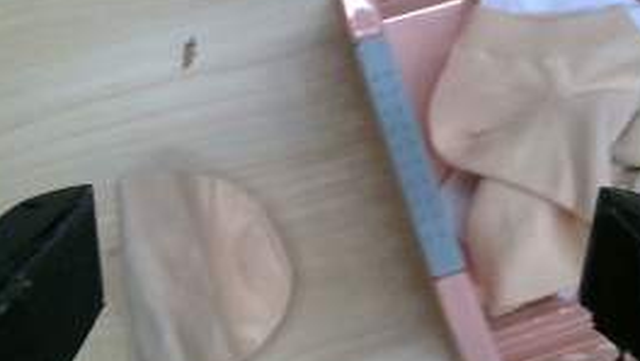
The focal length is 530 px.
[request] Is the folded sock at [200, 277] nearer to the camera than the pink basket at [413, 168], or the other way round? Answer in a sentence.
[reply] Of the pink basket at [413, 168] and the folded sock at [200, 277], the one in front from the camera's view is the pink basket.
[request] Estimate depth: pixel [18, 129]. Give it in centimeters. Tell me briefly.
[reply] The camera is separated from pixel [18, 129] by 24.4 centimeters.
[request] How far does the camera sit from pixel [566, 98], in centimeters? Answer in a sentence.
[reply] Relative to the camera, pixel [566, 98] sits at a depth of 21.2 centimeters.
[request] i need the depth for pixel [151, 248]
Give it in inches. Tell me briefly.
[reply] The camera sees pixel [151, 248] at a depth of 8.5 inches.
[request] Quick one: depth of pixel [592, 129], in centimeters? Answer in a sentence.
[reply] The estimated depth of pixel [592, 129] from the camera is 20.2 centimeters.
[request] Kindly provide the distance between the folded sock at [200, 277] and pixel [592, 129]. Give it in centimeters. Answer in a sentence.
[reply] In the real scene, the folded sock at [200, 277] and pixel [592, 129] are separated by 16.9 centimeters, point to point.
